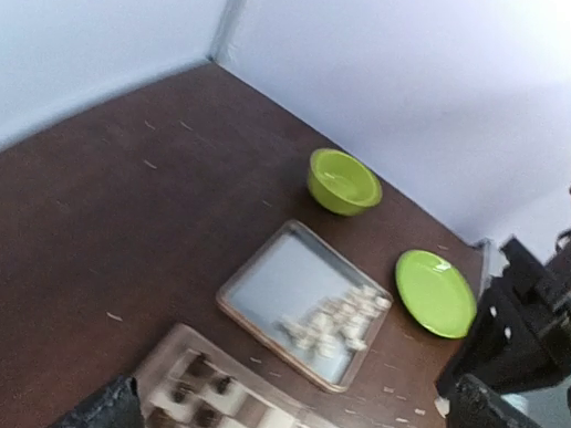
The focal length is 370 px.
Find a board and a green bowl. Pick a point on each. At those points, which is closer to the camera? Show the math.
Board: pixel (231, 418), depth ~ 29.4 cm
Green bowl: pixel (342, 198), depth ~ 52.4 cm
Comparison: 29.4 < 52.4
Closer: board
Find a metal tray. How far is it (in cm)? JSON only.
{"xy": [296, 270], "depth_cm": 46.0}
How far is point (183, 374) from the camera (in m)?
0.307
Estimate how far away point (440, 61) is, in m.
0.608
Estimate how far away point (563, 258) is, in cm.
18.9
